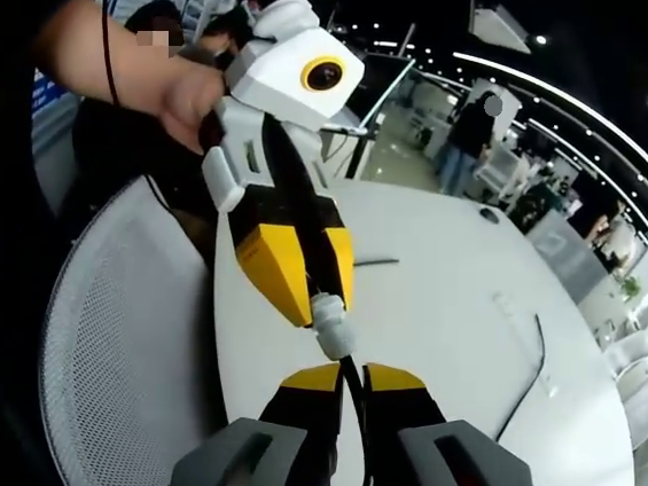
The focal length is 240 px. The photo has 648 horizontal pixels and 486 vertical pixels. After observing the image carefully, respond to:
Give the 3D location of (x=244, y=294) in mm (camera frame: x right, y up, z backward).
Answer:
(-115, -73, -333)

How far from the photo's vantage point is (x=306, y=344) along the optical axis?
0.987 ft

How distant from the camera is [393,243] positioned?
51.4cm

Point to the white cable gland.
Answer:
(332, 319)

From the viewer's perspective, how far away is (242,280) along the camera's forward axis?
1.144 feet

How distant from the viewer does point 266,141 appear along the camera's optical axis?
14.4cm

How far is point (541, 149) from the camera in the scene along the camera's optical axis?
209.2 cm

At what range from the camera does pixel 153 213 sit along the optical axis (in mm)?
256

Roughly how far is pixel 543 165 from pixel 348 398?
374.6 cm

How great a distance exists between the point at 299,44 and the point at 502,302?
0.635 meters

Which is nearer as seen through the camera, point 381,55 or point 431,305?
point 431,305

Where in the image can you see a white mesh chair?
[117,329]

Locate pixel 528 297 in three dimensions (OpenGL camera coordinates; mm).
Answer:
(591, -159, -510)

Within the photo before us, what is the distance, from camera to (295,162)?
0.148 m

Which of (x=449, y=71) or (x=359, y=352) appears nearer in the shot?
(x=359, y=352)

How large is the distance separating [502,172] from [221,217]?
9.739 ft

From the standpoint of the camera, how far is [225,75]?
12.3 centimetres

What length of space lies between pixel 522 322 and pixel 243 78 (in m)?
0.684

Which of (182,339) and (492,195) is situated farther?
(492,195)

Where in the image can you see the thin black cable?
[356, 390]
